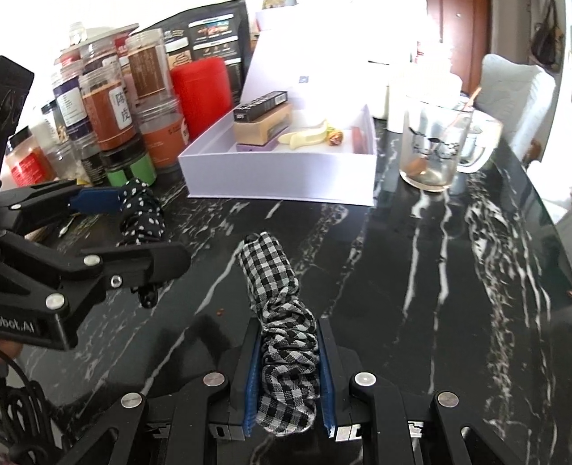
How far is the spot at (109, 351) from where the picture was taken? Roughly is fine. The camera is separated from the spot at (109, 351) by 18cm.
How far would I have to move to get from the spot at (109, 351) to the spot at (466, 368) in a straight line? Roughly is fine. The Euclidean distance from the spot at (109, 351) to the spot at (466, 368) measures 27cm.
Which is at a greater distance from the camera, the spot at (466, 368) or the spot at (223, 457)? In this photo, of the spot at (466, 368) and the spot at (223, 457), the more distant one is the spot at (466, 368).
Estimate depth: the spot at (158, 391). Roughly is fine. The z-distance from the camera to the spot at (158, 391) is 15cm.
